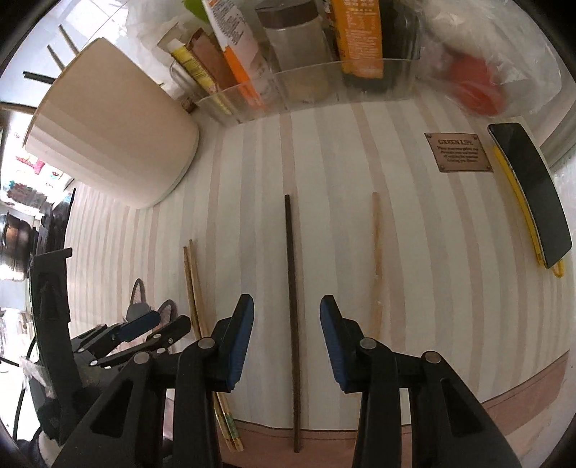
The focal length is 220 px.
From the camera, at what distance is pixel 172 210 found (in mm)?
264

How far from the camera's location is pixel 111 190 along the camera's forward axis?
0.211 metres

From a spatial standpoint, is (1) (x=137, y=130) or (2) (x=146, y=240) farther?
(2) (x=146, y=240)

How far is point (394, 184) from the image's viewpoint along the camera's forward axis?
19.4 centimetres

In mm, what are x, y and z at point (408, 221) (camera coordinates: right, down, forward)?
(111, -20, 182)

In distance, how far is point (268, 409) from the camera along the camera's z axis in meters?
0.174

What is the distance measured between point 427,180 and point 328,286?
14.4 cm

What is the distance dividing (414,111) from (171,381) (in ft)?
1.058

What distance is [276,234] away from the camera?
0.706ft

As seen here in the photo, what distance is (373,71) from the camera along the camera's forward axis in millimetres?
178

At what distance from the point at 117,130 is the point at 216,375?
257 mm

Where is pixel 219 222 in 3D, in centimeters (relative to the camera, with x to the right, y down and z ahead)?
(-7.5, -2.2, 23.7)

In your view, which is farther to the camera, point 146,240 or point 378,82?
point 146,240

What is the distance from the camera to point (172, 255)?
247 mm

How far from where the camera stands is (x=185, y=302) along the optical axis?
0.746 feet

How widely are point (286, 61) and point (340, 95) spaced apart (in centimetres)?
7.8

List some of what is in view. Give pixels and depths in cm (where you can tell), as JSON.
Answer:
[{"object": "clear organizer", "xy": [310, 86]}, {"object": "single dark chopstick", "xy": [292, 288], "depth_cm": 19.9}, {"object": "yellow case", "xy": [520, 198]}, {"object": "single pale chopstick", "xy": [376, 259], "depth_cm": 18.3}]
